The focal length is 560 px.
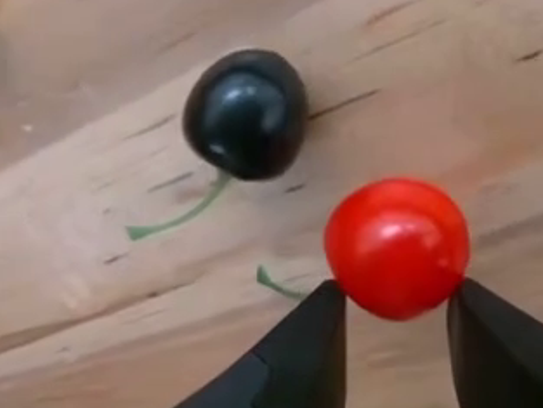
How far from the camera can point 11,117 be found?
0.146 m

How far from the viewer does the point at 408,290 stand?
0.095 meters

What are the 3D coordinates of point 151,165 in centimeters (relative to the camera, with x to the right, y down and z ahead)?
(-2.8, -0.9, 13.8)

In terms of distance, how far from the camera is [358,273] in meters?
0.098

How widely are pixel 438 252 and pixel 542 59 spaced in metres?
0.042

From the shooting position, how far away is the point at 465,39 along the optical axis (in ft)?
0.341

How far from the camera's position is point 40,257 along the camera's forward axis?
0.161m

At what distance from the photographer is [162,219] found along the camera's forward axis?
14.3 centimetres

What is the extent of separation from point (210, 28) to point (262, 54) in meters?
0.019

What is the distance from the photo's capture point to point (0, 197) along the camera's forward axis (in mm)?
157

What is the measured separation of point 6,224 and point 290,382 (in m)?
0.120

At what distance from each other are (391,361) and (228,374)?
0.257 ft

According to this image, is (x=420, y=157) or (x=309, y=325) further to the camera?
(x=420, y=157)

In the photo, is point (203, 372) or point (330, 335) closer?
point (330, 335)

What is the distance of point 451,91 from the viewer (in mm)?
108

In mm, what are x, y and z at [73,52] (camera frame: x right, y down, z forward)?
(-44, -34, 134)

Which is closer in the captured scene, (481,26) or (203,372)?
(481,26)

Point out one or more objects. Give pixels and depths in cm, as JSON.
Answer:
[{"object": "tiny red ball", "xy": [396, 247], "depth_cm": 9.5}, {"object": "dark berry", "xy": [245, 113], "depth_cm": 10.5}]
